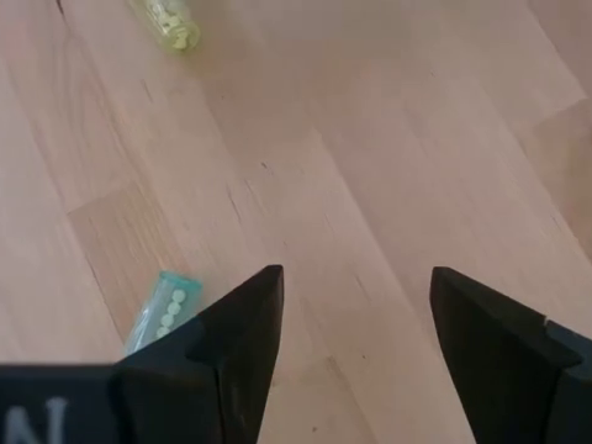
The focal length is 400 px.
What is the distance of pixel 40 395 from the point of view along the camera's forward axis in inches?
1.42

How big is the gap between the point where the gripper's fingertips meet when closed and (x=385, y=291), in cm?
10.3

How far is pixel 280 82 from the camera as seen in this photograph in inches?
8.92

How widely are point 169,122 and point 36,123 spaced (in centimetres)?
7.7

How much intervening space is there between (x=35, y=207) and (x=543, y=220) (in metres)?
0.28

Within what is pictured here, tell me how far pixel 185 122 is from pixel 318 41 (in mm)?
89

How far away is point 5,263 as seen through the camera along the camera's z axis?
0.23 meters

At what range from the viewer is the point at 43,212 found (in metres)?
0.23

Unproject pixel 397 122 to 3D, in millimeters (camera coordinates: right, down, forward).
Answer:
(57, -55, 217)

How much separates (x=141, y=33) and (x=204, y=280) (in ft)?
0.49

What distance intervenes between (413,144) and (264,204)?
8.8 cm

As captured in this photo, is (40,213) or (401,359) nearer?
(401,359)

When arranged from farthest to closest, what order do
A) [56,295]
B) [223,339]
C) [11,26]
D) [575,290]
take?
[11,26], [56,295], [575,290], [223,339]

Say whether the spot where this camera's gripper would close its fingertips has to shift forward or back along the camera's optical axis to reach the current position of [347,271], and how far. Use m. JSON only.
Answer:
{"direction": "forward", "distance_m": 0.101}

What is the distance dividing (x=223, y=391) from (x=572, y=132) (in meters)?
0.23

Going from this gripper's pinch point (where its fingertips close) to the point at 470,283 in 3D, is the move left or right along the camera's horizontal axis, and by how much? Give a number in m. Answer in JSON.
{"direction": "right", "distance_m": 0.024}

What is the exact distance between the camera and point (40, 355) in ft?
0.71

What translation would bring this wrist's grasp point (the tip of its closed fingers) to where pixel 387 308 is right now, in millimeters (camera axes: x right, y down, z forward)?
(30, 26, 96)

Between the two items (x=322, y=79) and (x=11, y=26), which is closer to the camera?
(x=322, y=79)

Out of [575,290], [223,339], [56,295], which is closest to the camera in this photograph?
[223,339]

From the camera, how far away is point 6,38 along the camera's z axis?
0.24 m

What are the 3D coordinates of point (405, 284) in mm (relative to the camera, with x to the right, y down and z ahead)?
(58, 33, 205)

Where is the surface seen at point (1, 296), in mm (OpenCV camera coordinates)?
(-158, 40, 224)

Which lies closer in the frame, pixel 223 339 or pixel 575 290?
pixel 223 339

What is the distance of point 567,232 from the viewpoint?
201 millimetres

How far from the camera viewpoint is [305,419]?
0.20 m

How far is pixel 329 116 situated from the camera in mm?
221
